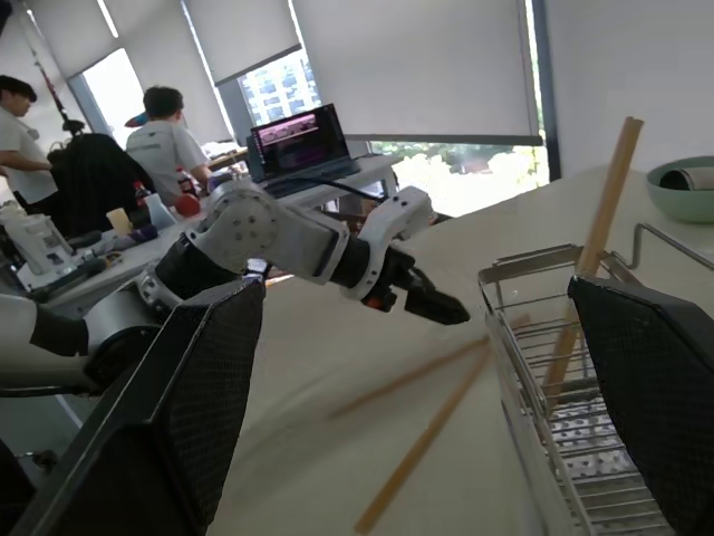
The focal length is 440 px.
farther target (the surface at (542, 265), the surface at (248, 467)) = The surface at (248, 467)
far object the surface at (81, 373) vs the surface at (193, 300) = The surface at (81, 373)
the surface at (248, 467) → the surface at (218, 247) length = 202 millimeters
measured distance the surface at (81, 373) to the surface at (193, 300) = 307 millimeters
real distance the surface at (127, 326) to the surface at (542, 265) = 311 millimeters
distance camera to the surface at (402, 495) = 328 millimeters
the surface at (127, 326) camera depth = 333 millimeters
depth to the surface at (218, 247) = 344 millimeters
